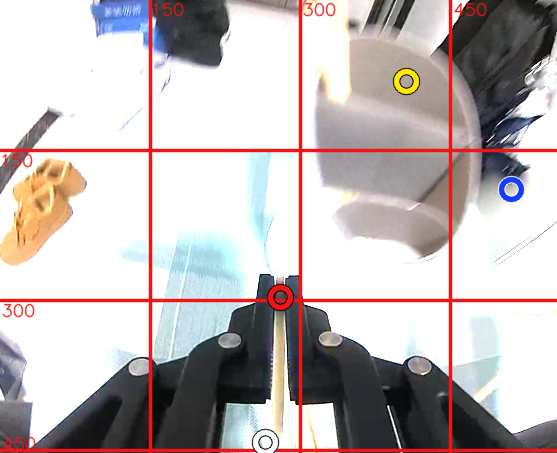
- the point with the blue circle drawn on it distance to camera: 0.380 meters
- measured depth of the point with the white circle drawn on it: 0.165 meters
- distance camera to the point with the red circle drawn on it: 0.115 meters
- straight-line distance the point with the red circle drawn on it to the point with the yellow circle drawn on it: 0.155 meters
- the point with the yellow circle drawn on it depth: 0.158 meters
